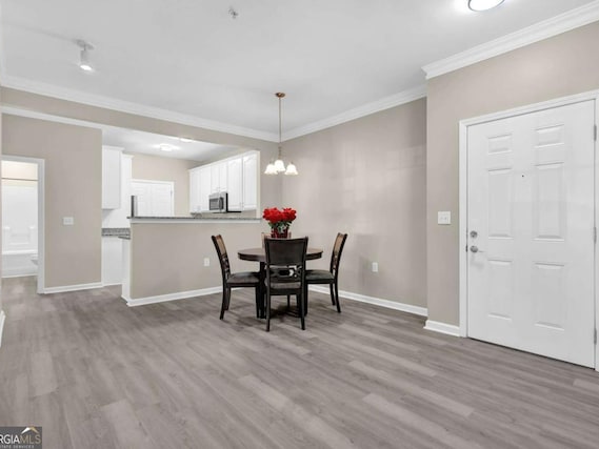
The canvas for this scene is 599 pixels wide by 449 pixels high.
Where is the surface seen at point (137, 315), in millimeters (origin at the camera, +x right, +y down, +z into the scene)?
(-1818, 1031, 3848)

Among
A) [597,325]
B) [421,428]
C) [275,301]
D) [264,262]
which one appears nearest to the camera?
[421,428]

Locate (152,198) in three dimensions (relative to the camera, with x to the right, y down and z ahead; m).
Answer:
(-3.35, -0.60, 7.78)

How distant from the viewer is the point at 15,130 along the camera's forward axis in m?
4.75

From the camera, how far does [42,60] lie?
3.28 meters

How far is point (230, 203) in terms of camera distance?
6507mm

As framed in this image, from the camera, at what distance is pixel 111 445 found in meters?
1.61

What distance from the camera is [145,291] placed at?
14.5 ft

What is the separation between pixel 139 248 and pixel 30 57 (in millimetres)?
2266

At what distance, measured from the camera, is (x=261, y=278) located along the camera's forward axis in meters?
3.64

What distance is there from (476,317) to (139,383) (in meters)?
2.71

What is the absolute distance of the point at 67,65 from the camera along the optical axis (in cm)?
338

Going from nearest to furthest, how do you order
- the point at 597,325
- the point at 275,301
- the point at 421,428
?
1. the point at 421,428
2. the point at 597,325
3. the point at 275,301

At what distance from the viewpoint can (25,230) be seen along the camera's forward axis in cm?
746

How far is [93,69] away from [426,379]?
404 cm

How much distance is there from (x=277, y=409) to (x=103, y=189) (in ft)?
18.4

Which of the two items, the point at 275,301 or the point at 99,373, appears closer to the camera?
the point at 99,373

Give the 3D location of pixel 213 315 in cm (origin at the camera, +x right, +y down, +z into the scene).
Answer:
(-97, 103, 382)

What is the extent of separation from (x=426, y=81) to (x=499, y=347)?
8.40ft

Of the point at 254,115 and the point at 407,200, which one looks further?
the point at 254,115

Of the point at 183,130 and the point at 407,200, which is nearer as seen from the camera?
the point at 407,200

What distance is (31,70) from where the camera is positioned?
11.5ft

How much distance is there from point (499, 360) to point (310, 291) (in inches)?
116
